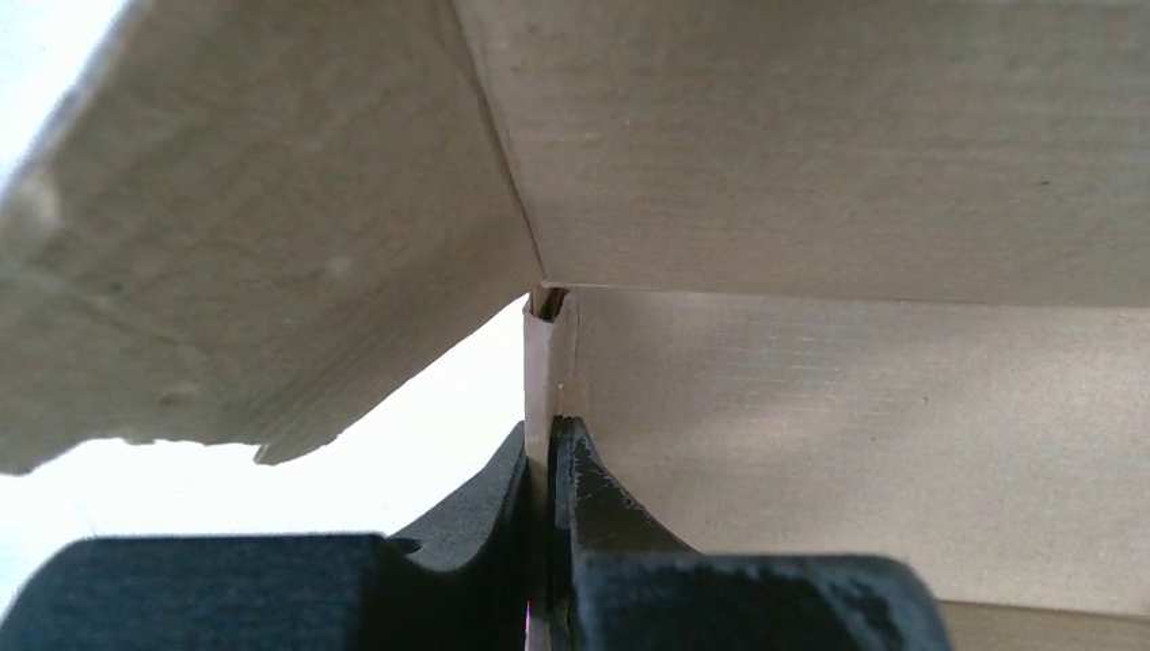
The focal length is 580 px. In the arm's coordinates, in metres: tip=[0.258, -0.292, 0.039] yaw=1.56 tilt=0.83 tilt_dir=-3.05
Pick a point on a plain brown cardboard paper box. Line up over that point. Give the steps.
Plain brown cardboard paper box: at (944, 360)
Spot straight below the gripper: (561, 415)
Error right in the picture ~ 0.105 m
Error up in the picture ~ 0.017 m
Picture right, in the arm's axes = (cos(yaw), sin(yaw)) = (cos(1.56), sin(1.56)) = (0.011, 1.000)
Picture up, in the arm's axes = (-sin(yaw), cos(yaw)) = (-1.000, 0.011)
Move = error right * picture right + error up * picture up = 0.105 * (0.011, 1.000) + 0.017 * (-1.000, 0.011) = (-0.016, 0.105) m
New position = tip + move = (0.258, -0.292) + (-0.016, 0.105) = (0.242, -0.187) m
Distance to move = sqrt((-0.016)**2 + 0.105**2) = 0.106 m
Lined up before the move (within 0.02 m)? 0.106 >= 0.02, so no
